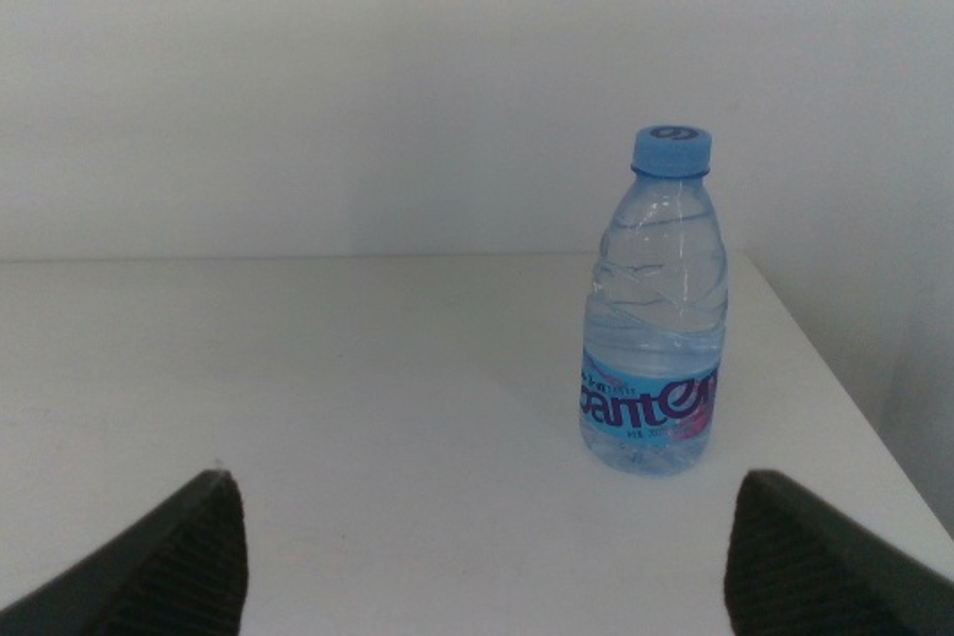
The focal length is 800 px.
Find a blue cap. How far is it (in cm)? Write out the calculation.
Pixel: (670, 147)
Edge pixels: (635, 151), (709, 151)
Apparent size = 709 − 635 = 74 px
Actual size ≈ 3.0 cm
Depth = focal length × actual size / apparent size = 800 × 3.0 / 74 = 32.4 cm
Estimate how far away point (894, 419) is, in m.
0.675
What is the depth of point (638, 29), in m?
0.558
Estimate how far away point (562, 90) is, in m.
0.579
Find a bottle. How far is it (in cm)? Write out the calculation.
Pixel: (659, 294)
Edge pixels: (638, 472), (675, 126)
Apparent size = √((675 − 638)² + (472 − 126)²) = 348 px
Actual size ≈ 16.6 cm
Depth = focal length × actual size / apparent size = 800 × 16.6 / 348 = 38.2 cm
